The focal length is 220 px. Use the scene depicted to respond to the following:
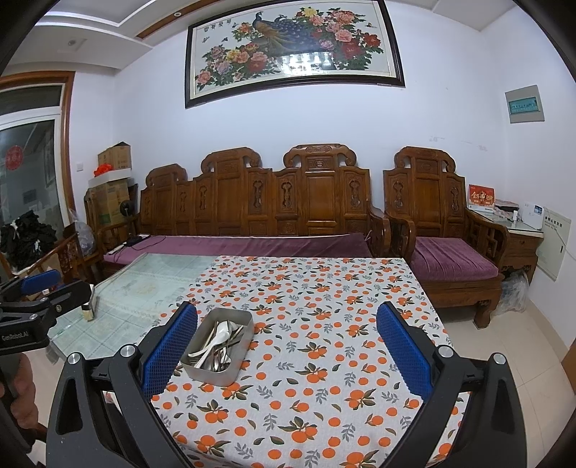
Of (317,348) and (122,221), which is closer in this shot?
(317,348)

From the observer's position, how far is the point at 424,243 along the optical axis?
1232mm

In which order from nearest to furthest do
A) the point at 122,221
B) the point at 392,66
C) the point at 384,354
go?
the point at 384,354 → the point at 392,66 → the point at 122,221

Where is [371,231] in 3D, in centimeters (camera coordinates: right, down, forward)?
(51.6, -6.9, 128.8)

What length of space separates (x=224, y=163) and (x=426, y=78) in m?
1.79

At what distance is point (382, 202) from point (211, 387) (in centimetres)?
154.9

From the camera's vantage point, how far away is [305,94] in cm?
137.3

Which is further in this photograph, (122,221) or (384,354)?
(122,221)

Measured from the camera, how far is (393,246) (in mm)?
1123

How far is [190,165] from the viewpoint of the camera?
173.2 cm

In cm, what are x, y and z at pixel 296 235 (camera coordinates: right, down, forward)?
(7.1, -5.0, 158.7)

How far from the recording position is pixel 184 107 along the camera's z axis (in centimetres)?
156.3

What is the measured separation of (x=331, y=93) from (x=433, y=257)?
4.286ft

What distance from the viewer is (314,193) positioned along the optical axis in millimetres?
1538

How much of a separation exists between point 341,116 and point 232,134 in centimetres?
84.6

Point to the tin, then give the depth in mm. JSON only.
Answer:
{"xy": [219, 346], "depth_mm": 474}

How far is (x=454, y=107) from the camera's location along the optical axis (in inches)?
43.98

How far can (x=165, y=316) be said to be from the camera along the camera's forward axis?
602 mm
